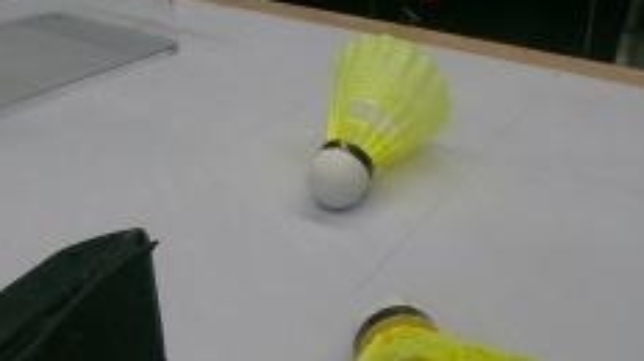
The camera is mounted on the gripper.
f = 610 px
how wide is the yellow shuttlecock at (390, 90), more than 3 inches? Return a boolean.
False

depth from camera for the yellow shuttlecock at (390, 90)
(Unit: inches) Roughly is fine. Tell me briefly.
The depth of the yellow shuttlecock at (390, 90) is 11 inches.

